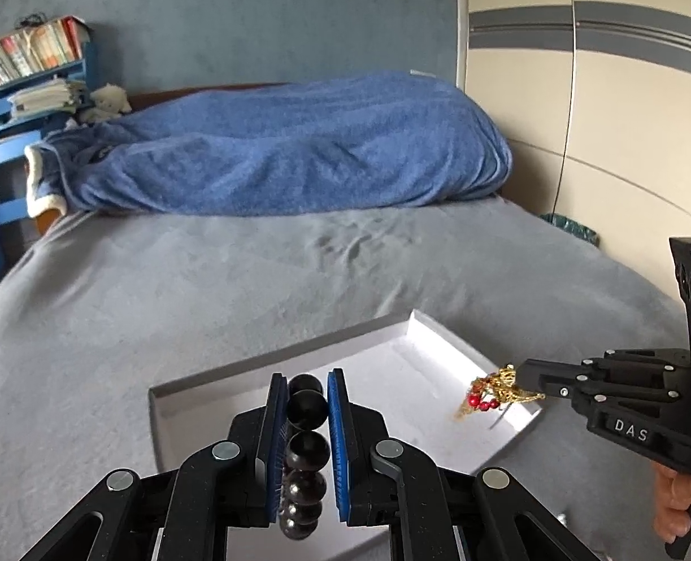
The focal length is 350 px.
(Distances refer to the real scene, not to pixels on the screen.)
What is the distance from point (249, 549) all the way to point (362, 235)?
0.594m

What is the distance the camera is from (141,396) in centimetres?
28.2

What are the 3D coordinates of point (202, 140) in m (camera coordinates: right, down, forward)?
(-0.370, -0.378, 0.818)

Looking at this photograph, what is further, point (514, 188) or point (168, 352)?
point (514, 188)

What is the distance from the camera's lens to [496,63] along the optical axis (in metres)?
1.468

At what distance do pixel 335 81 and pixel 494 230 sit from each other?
78.6 cm

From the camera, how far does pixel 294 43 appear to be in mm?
1360

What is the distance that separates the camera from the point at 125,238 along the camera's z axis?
616mm

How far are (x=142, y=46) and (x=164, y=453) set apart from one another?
1.654 metres

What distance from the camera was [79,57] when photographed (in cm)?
87.2

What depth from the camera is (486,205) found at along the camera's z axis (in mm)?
962

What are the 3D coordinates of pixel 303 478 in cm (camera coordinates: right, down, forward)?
(-1.3, 6.8, 10.5)

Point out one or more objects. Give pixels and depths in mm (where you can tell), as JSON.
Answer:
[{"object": "black bead bracelet", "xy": [307, 456]}, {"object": "grey bedspread", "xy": [139, 320], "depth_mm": 387}, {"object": "shallow white tray", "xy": [400, 372], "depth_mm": 345}, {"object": "blue blanket", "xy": [298, 146], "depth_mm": 846}]

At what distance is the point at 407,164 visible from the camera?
2.944ft

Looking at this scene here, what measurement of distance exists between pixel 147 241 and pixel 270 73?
119.1 cm

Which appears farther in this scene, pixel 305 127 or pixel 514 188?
pixel 514 188

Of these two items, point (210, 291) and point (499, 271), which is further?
point (499, 271)

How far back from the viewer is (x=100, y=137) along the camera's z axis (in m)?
0.809
